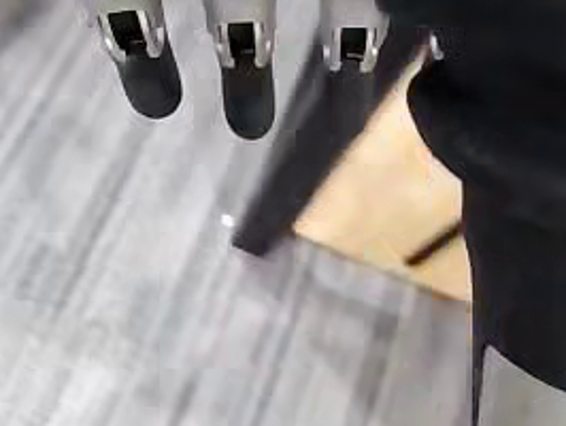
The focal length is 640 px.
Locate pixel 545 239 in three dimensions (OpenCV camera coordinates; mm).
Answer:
(29, 3, 69)

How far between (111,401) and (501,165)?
1.858ft

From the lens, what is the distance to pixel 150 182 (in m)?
0.68

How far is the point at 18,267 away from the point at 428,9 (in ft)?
2.00

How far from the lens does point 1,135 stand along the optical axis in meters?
0.67

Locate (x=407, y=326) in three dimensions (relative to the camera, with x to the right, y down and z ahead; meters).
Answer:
(0.132, 0.121, 0.667)

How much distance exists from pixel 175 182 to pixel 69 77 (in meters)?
0.16

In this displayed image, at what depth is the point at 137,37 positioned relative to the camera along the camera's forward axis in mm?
150

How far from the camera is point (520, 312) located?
2.95 inches

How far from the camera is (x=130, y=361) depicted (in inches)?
23.40

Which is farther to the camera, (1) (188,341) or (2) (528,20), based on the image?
(1) (188,341)

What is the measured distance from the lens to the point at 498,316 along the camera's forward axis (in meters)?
0.08

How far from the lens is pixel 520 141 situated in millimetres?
65

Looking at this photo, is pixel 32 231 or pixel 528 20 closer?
pixel 528 20

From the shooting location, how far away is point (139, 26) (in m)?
0.15

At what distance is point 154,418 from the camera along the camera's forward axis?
22.67 inches

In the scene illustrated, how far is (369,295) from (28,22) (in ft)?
1.52

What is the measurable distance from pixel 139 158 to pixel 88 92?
3.59 inches

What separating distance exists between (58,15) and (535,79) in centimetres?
75.3

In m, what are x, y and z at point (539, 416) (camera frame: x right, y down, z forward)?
(0.033, 0.026, 0.078)
